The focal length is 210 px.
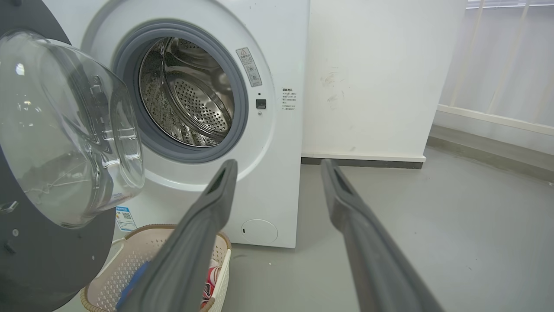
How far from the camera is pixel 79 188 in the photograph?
0.876 feet

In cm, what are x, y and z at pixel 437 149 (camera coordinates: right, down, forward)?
(102.6, -1.0, 132.9)

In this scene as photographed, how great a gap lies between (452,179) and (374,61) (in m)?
0.70

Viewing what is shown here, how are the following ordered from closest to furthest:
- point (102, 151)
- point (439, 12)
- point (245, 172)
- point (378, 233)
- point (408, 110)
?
point (378, 233), point (102, 151), point (245, 172), point (439, 12), point (408, 110)

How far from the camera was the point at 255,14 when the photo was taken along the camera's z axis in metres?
0.40

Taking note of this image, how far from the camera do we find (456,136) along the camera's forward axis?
137.8cm

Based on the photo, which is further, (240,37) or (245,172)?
(245,172)

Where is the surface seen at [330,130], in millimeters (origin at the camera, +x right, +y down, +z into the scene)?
(281, -108, 1099)

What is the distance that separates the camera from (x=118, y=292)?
0.51 m

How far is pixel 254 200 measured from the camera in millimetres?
595

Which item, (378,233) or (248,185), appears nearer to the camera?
(378,233)

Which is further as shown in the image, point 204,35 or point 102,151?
point 204,35

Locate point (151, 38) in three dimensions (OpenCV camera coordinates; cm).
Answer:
(-26.9, -24.5, 46.2)

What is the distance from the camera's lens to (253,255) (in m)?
0.68

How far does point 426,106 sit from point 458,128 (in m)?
0.74

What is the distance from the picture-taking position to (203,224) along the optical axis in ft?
0.25

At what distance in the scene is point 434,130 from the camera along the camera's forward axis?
1.47 metres

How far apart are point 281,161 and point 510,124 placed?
161.8 centimetres

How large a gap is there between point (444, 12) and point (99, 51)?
117.5 centimetres

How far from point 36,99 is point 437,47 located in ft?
3.99

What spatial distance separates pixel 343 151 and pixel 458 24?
2.296 feet

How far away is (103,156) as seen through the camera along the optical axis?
11.65 inches

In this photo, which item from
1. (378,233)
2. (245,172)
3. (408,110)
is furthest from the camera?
(408,110)
